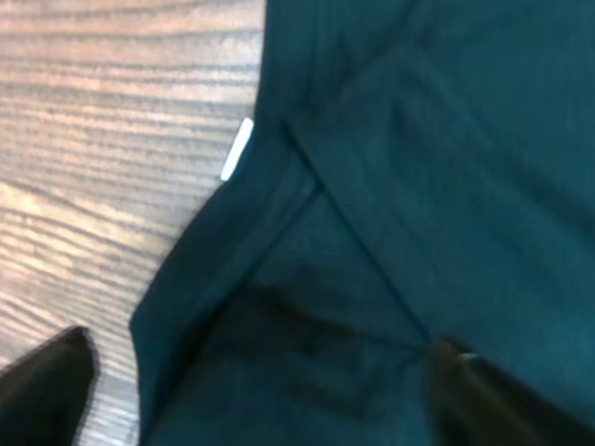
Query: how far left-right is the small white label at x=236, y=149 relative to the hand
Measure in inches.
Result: left 0.4
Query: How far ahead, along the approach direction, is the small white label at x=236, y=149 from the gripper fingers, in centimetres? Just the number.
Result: 11.4
